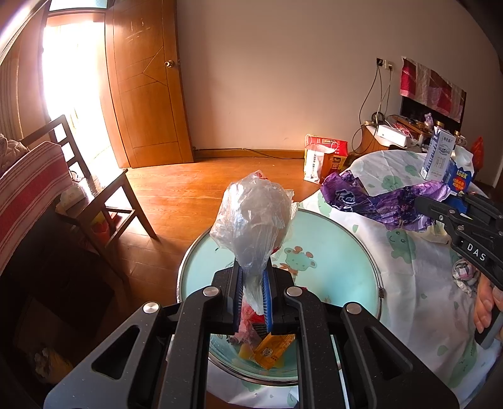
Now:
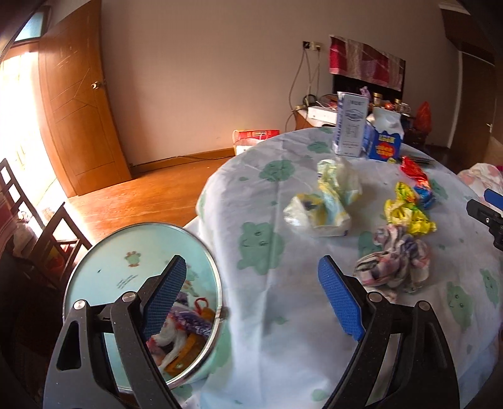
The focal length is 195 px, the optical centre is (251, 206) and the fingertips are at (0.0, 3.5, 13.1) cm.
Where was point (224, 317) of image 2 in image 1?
[383, 296]
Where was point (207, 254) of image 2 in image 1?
[359, 245]
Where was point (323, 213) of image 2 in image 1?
[435, 224]
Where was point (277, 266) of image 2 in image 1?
[415, 258]
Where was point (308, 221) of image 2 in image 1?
[430, 229]
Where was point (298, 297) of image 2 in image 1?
[428, 281]
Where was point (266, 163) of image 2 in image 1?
[383, 175]
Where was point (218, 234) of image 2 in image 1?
[367, 230]
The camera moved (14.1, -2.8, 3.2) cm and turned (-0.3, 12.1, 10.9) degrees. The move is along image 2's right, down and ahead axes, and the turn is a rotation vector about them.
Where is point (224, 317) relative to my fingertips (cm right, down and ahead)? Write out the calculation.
Match in image 1: (383, 296)
Lens distortion: too large to triangulate
Depth by eye ≈ 14.8 cm
Right of the camera ≈ -2.4 cm
Down from the camera ≈ 9.6 cm
From the fingertips = (right, down, depth) − fingertips = (-2.4, 9.6, 14.8) − (0.0, 3.5, 13.1) = (-2.4, 6.1, 1.7) cm
Between the fingers? no
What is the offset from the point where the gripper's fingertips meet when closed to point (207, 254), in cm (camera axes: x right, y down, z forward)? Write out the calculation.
Match in image 1: (359, 245)
Lens distortion: too large to triangulate
Depth by eye ≈ 20.4 cm
Right of the camera ≈ -4.9 cm
Down from the camera ≈ 5.2 cm
From the fingertips = (right, down, depth) − fingertips = (-4.9, 5.2, 20.4) − (0.0, 3.5, 13.1) = (-4.9, 1.7, 7.3) cm
Between the fingers? no
